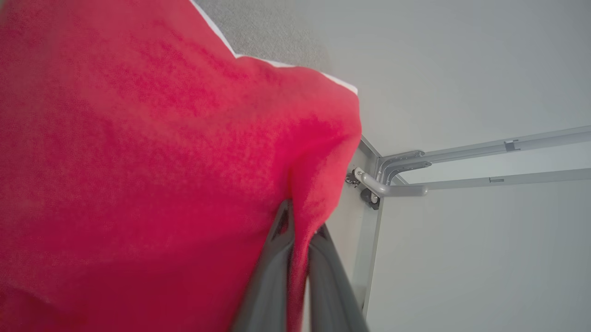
> Which is nearer in depth, pixel (381, 12) or pixel (504, 117)?
pixel (381, 12)
> What distance is pixel (536, 81) from the camera at?
48.1 centimeters
> Pick the nearer of pixel (449, 14) and pixel (548, 113).
pixel (449, 14)
> Pixel (523, 112) is how far from the camera?
54.4 centimeters
> What depth would a depth sensor at the camera report for pixel (401, 15)?
46.9 centimeters
